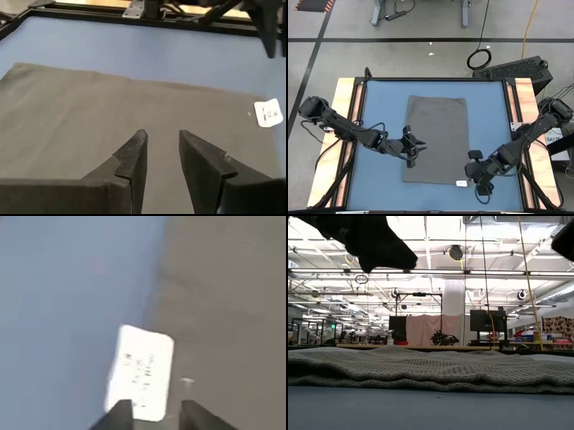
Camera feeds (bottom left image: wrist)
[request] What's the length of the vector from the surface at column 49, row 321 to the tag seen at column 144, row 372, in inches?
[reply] 3 inches
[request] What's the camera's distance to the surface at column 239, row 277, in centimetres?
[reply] 21 centimetres
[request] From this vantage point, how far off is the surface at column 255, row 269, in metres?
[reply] 0.21 metres
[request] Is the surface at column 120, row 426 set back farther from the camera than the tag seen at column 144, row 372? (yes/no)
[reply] no
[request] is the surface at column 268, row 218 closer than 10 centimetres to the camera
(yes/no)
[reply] no
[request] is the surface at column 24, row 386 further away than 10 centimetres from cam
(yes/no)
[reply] yes
